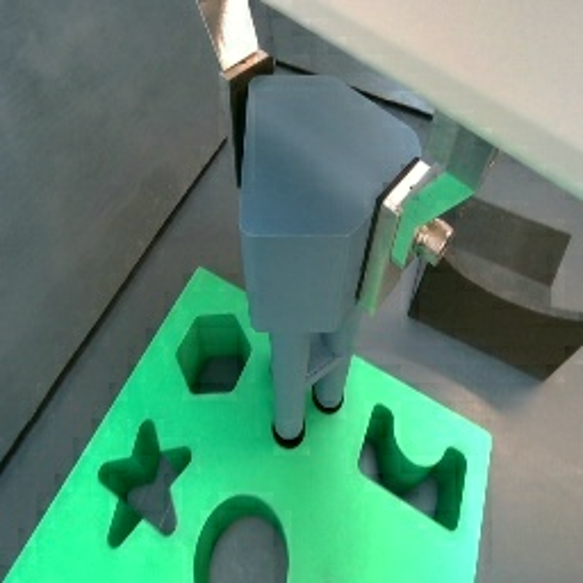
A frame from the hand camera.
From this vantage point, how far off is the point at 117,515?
208 mm
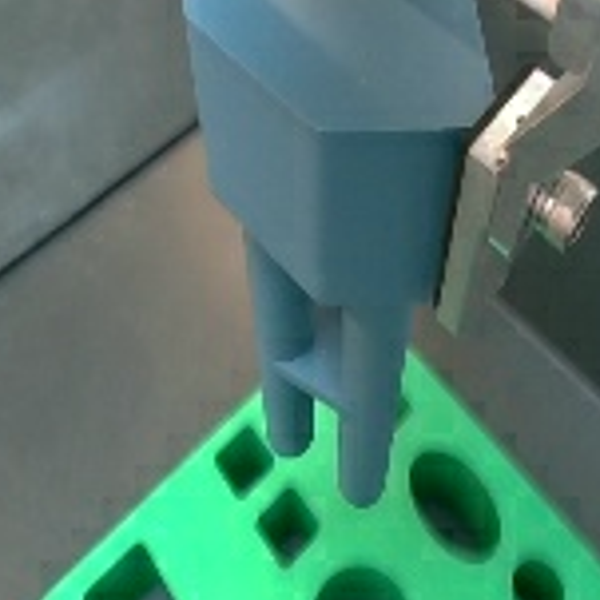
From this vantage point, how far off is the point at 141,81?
529 mm
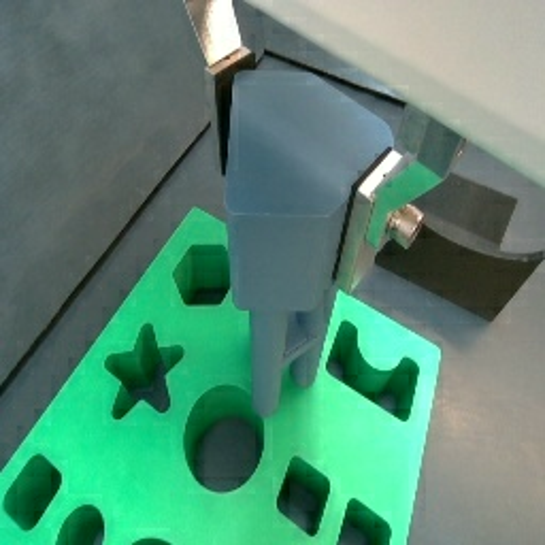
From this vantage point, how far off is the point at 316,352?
208 mm
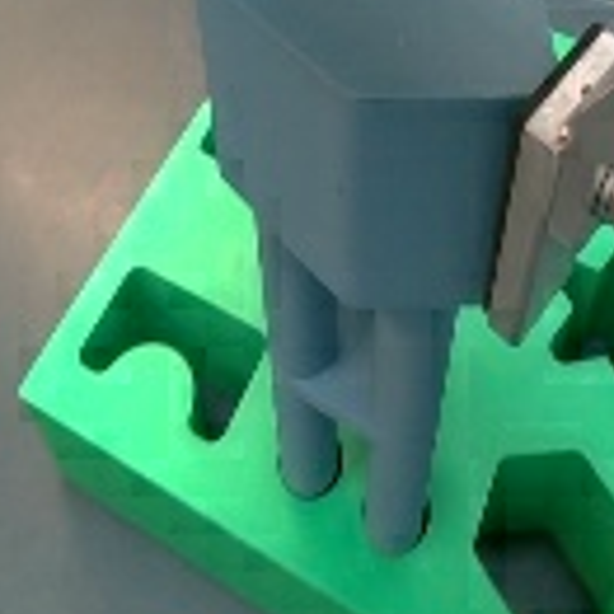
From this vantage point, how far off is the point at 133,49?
420 mm
